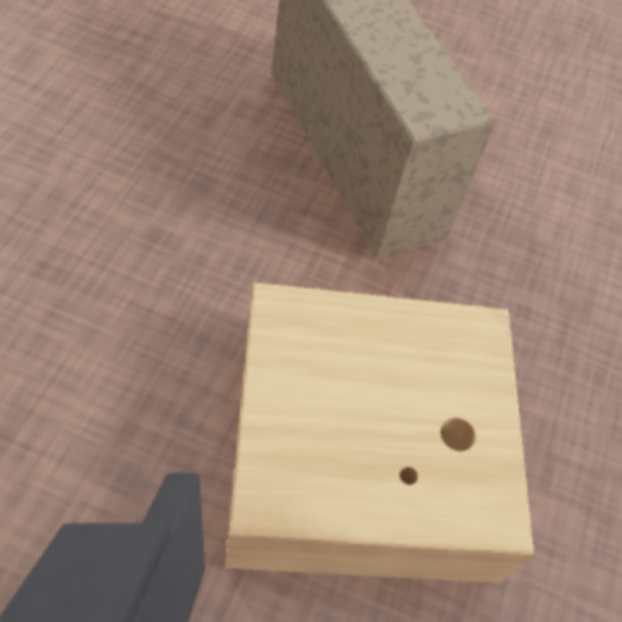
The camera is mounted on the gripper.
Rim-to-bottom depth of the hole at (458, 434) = 10mm
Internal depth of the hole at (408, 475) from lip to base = 9mm
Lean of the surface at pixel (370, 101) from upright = 0 degrees
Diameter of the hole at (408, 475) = 5mm
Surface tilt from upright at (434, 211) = 0 degrees
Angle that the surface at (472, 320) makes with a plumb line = 90 degrees
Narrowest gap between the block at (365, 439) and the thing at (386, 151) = 30mm
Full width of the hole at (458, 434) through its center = 9mm
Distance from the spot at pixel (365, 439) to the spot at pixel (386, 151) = 84mm
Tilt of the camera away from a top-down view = 33 degrees
